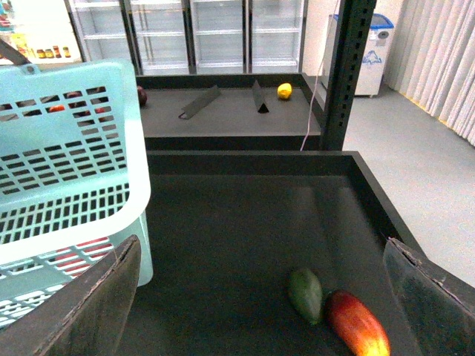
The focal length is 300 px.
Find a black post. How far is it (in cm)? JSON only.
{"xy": [344, 67], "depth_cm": 71.7}
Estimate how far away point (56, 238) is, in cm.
20.5
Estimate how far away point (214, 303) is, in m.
0.516
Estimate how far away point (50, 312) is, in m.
0.065
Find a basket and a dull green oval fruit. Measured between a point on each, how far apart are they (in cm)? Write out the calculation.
Basket: pixel (73, 170), depth ≈ 47.4 cm
Dull green oval fruit: pixel (306, 294), depth ≈ 48.2 cm
Gap across the image ≈ 42.8 cm
Depth gap = 48.2 − 47.4 = 0.8 cm
Total distance = √(gap across the image² + depth gap²) = √(42.8² + 0.8²) = 42.8 cm
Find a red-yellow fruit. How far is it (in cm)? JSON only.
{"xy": [357, 324], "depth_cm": 43.0}
